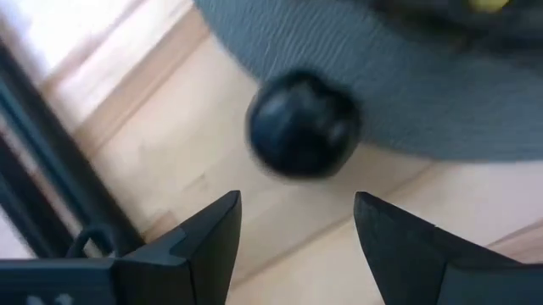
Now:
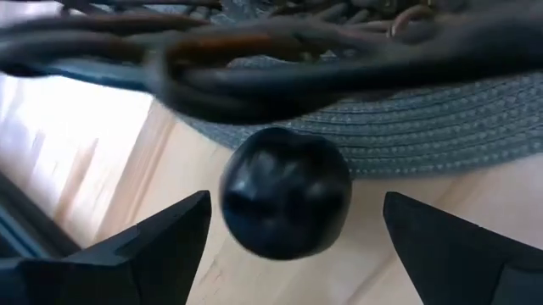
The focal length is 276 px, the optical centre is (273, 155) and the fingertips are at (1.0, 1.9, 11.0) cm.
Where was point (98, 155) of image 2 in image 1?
[111, 41]
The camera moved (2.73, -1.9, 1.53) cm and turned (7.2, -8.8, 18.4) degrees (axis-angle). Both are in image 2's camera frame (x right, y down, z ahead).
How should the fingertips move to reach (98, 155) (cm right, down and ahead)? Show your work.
Same point in image 1: (111, 41)
Lens distortion: small
Without the rotation = (111, 41) rotated by (-7.2, 8.8, -18.4) degrees = (148, 130)
Disparity in x = 148 − 98 = 50 px
Pixels from centre = 148 − 273 = -125 px
Depth = (focal length × move right − pixels from centre × move ahead) ÷ disparity = (276 × 2.73 − (-125) × 1.53) ÷ 50 = (753.48 − (-191.25)) ÷ 50 = 944.73 ÷ 50 = 18.9 cm
Right of the camera = (x − centre x) × depth ÷ focal length = (98 − 273) × 18.9 ÷ 276 = -12.0 cm
Down from the camera = (y − centre y) × depth ÷ focal length = (155 − 155) × 18.9 ÷ 276 = 0.0 cm
From the fingertips = (right, down, depth) − fingertips = (-12.0, 0.0, 18.9) − (1.0, 1.9, 11.0) = (-13.0, -1.9, 7.9) cm
Between the fingers? no
